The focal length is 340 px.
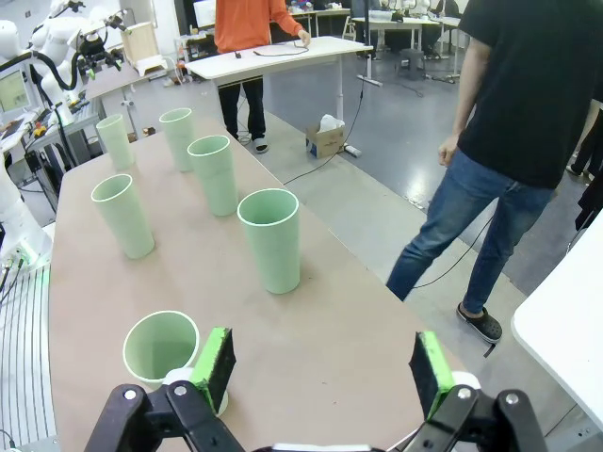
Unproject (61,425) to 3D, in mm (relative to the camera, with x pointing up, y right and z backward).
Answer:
(-298, -385, -391)

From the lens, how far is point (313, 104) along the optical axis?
11.958ft

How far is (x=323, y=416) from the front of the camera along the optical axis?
40.9cm

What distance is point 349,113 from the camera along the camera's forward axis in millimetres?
3399

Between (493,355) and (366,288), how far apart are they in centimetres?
119.6

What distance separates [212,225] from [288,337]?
33.2cm

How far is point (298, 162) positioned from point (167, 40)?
4.182 m

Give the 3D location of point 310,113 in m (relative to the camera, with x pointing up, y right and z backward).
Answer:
(1.371, 0.116, -3.458)

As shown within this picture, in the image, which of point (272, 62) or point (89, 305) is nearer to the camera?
point (89, 305)

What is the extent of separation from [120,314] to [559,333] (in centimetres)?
79.8

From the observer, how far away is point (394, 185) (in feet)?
7.778

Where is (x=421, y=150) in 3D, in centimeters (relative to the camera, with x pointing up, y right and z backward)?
(78.9, 105.9, -273.6)

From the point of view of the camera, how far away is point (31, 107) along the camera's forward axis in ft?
7.712

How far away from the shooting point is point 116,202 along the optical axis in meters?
0.554

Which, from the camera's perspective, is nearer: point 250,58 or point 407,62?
point 250,58

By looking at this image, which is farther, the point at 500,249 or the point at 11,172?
the point at 11,172

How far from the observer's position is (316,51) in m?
2.013

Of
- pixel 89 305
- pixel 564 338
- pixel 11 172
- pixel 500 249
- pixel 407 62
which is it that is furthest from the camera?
pixel 407 62

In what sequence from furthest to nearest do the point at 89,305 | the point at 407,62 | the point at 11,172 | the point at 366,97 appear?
the point at 407,62 → the point at 366,97 → the point at 11,172 → the point at 89,305

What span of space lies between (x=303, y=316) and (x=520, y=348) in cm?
139.3

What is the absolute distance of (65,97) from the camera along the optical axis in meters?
1.905

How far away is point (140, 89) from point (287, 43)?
12.698ft

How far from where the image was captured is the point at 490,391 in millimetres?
1210
